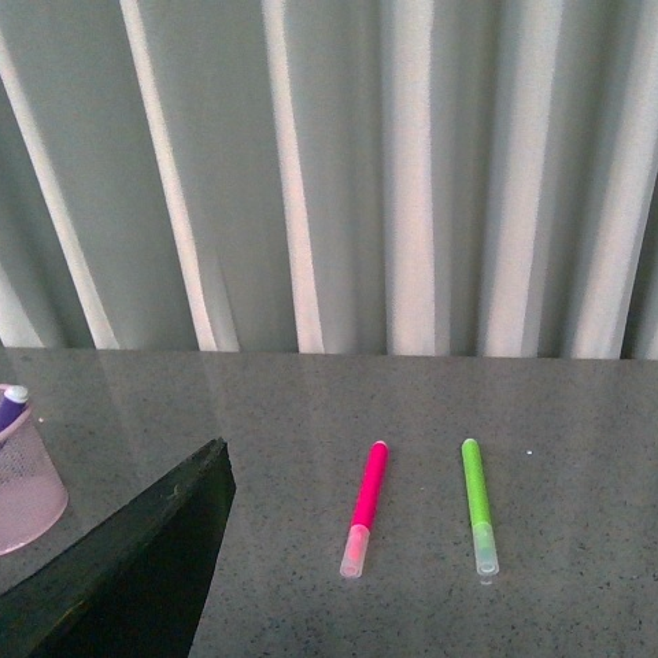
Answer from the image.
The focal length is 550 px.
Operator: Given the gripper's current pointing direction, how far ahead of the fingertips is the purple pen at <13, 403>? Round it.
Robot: approximately 24 cm
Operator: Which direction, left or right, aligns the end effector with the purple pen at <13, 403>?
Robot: left
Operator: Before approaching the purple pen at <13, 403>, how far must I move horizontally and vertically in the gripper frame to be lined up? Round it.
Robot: 29 cm to the left, 17 cm down
